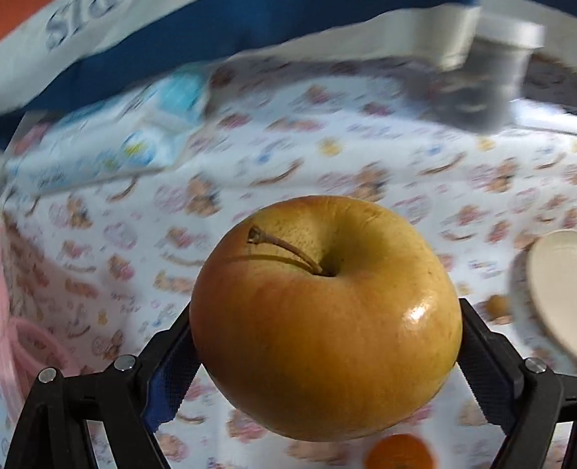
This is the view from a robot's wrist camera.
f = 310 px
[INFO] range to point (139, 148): 0.20 metres
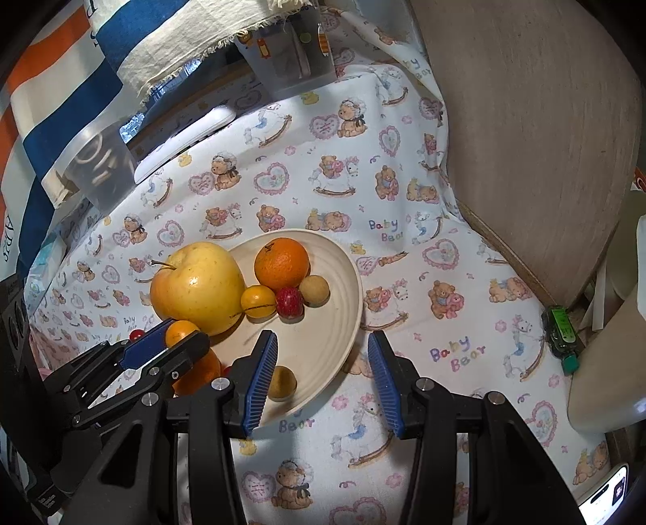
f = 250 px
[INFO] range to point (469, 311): 0.17 metres
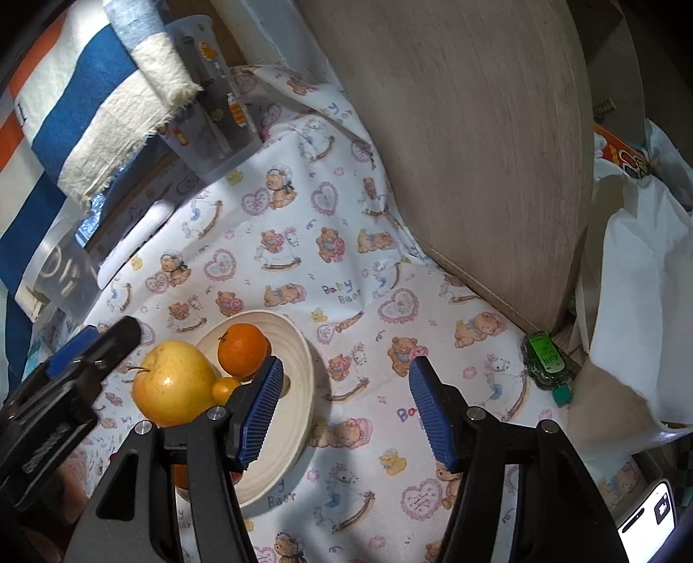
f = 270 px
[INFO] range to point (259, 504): 0.14 metres
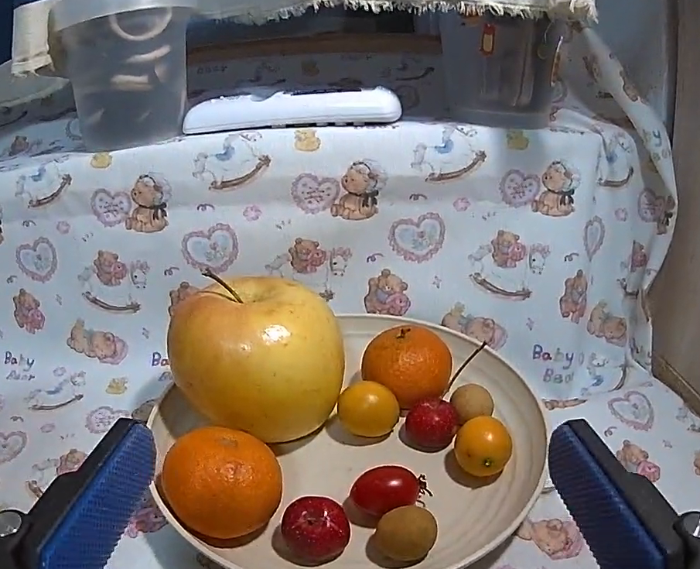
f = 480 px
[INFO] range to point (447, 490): 0.20 metres
